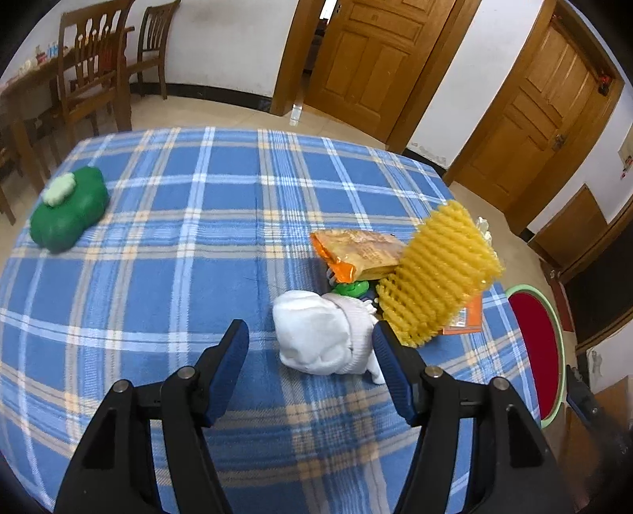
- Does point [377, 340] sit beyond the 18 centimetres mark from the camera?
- No
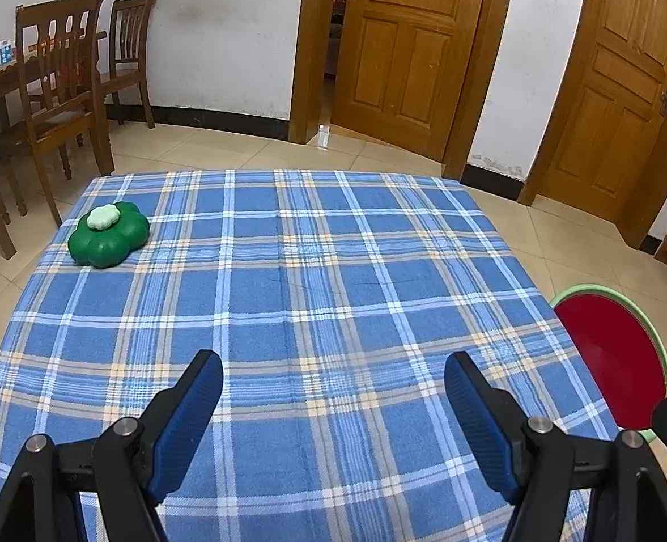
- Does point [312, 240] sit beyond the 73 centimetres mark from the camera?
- No
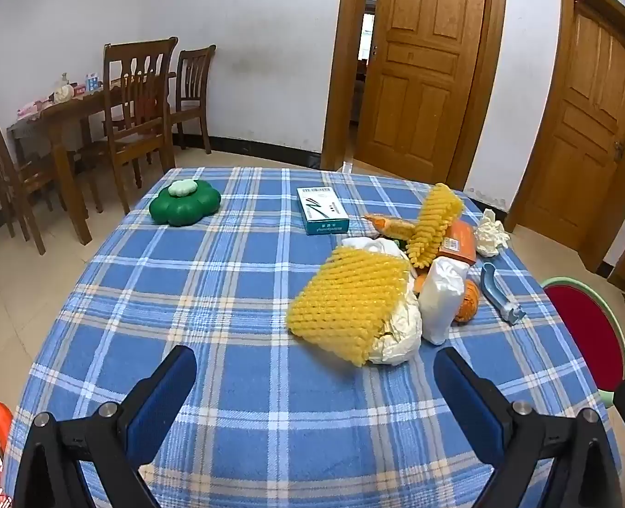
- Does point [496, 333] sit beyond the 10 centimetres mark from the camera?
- Yes
